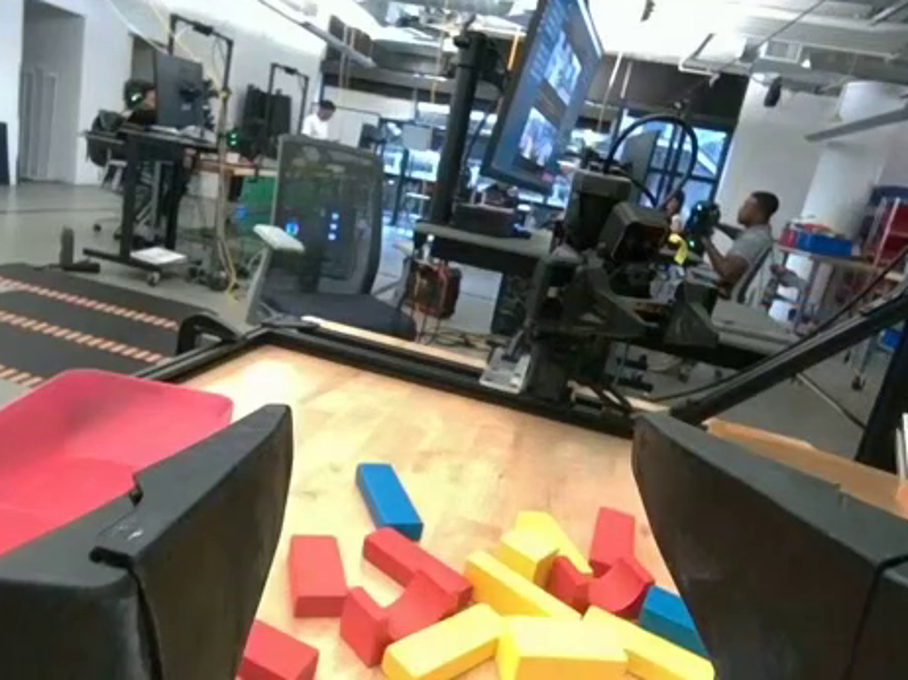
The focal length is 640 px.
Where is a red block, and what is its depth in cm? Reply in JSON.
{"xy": [317, 572], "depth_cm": 38.5}
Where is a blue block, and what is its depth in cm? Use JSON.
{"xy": [386, 500], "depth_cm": 47.9}
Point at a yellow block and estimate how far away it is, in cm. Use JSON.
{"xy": [453, 647], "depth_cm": 34.2}
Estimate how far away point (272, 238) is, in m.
2.16
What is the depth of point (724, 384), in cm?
72.7
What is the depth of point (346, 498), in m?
0.50
